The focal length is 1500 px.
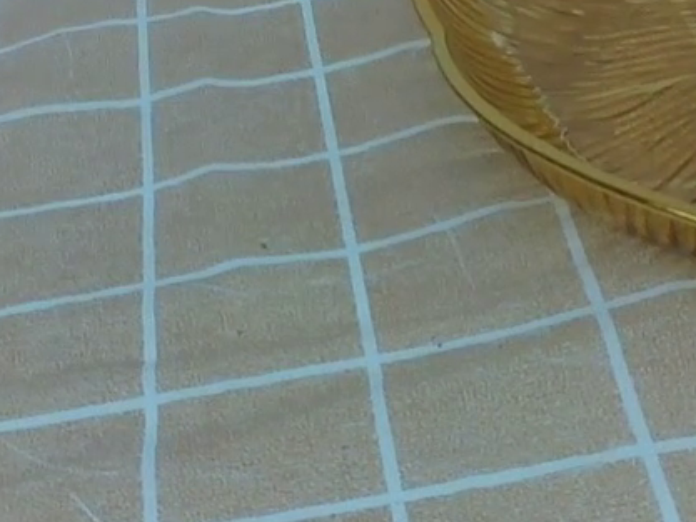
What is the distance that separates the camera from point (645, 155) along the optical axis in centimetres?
34.9

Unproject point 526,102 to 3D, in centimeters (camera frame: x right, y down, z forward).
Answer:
(4.1, -3.7, 35.4)

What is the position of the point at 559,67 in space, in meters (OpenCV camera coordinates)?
(0.052, -0.047, 0.374)

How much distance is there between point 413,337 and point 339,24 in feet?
0.431

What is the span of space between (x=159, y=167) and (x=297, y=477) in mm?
116

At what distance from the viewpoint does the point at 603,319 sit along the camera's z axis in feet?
1.032

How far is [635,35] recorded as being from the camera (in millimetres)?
385

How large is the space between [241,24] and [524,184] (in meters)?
0.117

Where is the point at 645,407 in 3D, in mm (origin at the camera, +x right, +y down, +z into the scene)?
(57, 29, 294)

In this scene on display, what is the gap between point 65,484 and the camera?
11.85 inches

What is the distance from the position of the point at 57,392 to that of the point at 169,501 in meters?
0.044

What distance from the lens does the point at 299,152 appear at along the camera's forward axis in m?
0.377

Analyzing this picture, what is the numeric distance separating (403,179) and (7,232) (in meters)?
0.098

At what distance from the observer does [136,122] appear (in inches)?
15.68

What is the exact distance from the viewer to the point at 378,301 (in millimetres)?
329

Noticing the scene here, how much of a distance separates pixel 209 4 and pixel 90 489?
0.185m

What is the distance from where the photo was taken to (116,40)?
43.0 centimetres

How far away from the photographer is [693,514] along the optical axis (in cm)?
27.3
